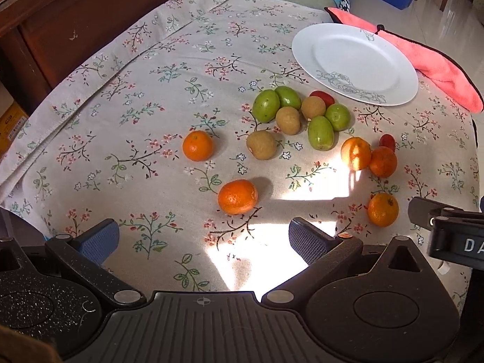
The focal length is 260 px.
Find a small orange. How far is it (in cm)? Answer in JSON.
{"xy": [238, 196], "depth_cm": 20.5}
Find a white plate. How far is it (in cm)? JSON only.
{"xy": [350, 60], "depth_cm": 32.9}
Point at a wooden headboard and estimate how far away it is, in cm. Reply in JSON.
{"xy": [47, 28], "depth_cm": 26.4}
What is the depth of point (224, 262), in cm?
20.2
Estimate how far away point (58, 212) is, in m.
0.239
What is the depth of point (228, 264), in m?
0.201
